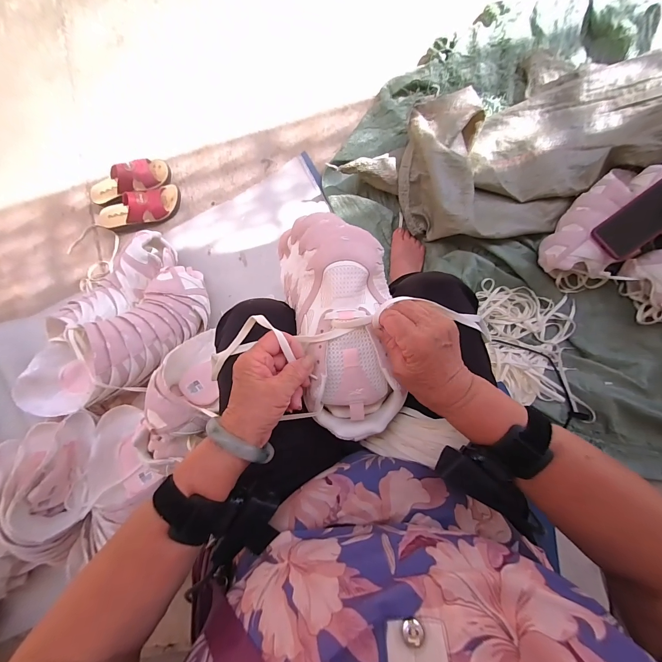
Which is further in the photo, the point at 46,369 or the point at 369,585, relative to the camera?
the point at 46,369

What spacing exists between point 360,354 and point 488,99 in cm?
84.0

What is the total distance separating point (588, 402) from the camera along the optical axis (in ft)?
2.284

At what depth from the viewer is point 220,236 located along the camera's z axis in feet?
2.744

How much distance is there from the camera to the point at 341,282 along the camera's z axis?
1.074 ft

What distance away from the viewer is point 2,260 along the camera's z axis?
0.903 meters

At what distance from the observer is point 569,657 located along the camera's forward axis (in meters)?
0.159

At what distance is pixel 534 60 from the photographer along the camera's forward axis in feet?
2.485

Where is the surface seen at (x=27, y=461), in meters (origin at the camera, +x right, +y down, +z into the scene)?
(-0.575, 0.246, 0.577)

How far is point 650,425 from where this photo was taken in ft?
2.245

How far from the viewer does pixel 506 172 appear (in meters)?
0.744

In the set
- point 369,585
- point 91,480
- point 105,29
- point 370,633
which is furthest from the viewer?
point 105,29

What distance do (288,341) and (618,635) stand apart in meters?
0.294

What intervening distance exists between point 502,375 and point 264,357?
60.6 centimetres

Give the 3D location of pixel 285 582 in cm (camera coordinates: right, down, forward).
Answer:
(-3.2, 17.2, 20.8)

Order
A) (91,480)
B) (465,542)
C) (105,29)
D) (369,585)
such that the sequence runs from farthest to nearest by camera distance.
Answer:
(105,29) → (91,480) → (465,542) → (369,585)

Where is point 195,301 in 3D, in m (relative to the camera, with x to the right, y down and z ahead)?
(-0.319, -0.071, 0.713)

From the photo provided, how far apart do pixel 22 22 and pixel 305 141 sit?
3.373 ft

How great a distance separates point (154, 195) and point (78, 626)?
2.891 feet

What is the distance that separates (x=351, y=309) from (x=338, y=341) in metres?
0.039

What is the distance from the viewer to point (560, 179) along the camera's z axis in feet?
2.258

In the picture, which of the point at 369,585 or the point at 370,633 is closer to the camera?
the point at 370,633
